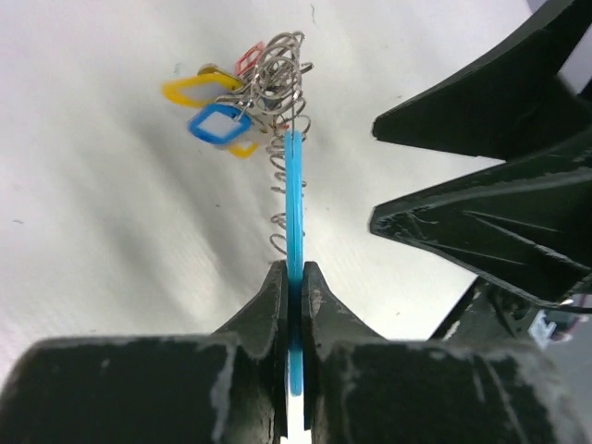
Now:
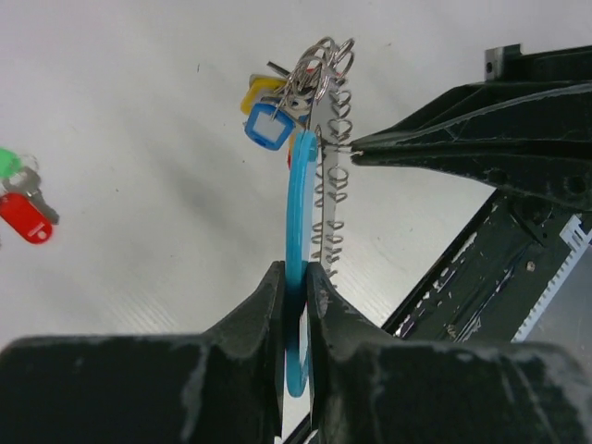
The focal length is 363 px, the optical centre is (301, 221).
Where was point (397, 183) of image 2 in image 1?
[390, 257]
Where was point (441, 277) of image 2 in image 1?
hidden
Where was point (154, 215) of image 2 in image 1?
[79, 270]
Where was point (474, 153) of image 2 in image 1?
moved
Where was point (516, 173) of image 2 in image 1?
moved
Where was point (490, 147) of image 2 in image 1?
moved
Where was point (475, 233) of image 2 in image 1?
[458, 322]
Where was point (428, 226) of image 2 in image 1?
[415, 310]
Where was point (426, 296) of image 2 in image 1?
hidden
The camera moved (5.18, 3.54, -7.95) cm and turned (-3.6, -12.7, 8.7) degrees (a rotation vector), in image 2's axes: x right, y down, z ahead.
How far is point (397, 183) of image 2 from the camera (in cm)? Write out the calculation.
In image 1: (390, 257)
Lens distortion: small
Corrected for the turn = (390, 257) rotated by (3.6, 12.7, -8.7) degrees = (484, 215)
Disparity in x = 484 − 397 = 87 px
Pixels from centre = 484 − 301 = 183 px
Depth = (focal length × move right − pixels from centre × move ahead) ÷ disparity = (363 × 5.18 − 183 × (-7.95)) ÷ 87 = (1880.34 − (-1454.85)) ÷ 87 = 3335.19 ÷ 87 = 38.3 cm
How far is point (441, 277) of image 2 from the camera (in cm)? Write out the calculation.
In image 1: hidden, so can't triangulate
Depth by eye ≈ 38.6 cm
